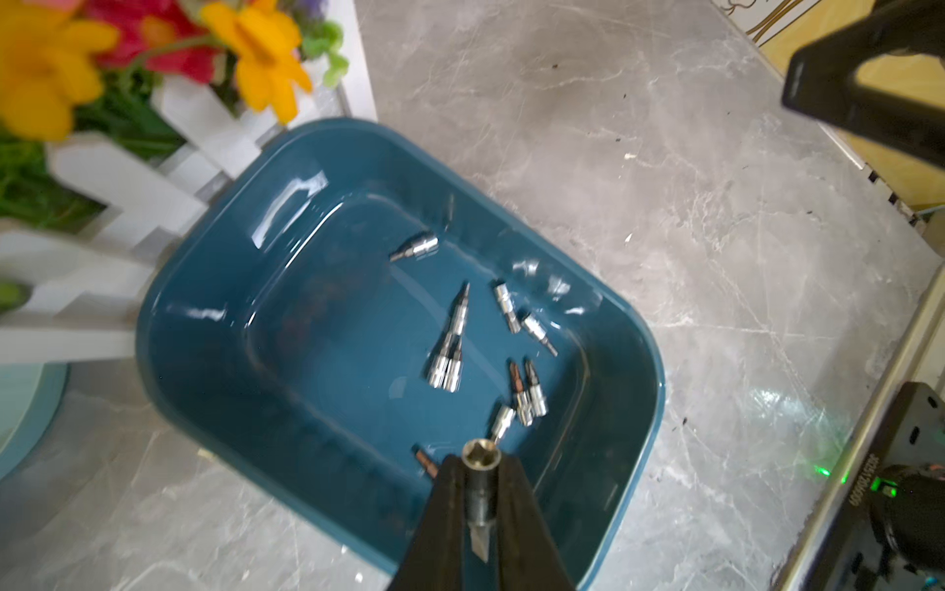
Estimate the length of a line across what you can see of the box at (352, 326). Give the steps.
Real size ~ 24.4 cm
Opposite edges: (202, 220), (623, 519)
Size in the image = sqrt((623 - 202)**2 + (519 - 220)**2) = 516 px
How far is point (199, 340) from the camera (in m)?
0.172
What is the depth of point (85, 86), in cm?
7.6
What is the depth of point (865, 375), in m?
0.285
